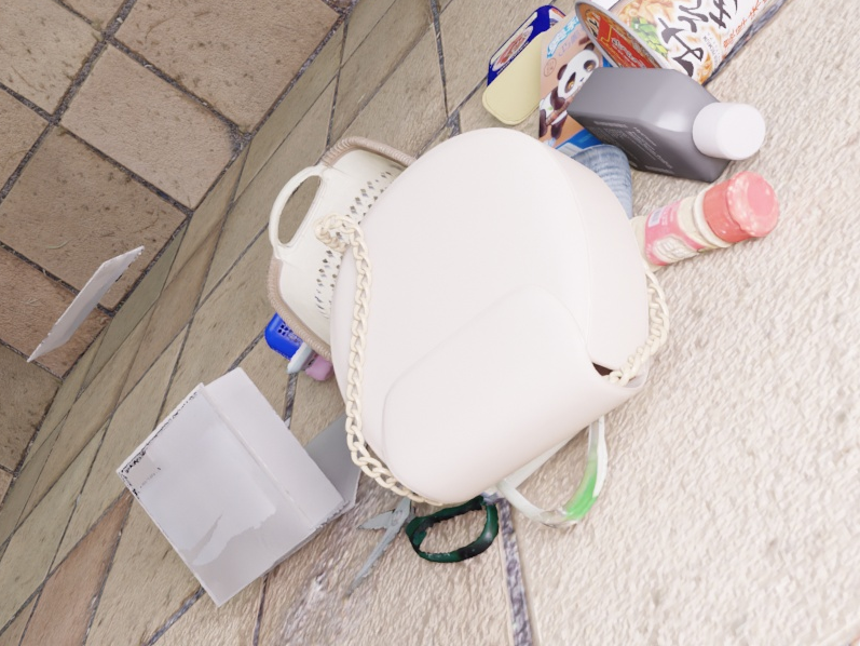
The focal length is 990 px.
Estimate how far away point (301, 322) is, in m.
1.14
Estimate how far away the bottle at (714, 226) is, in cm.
65.2
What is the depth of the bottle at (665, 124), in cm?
71.4
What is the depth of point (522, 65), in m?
1.08
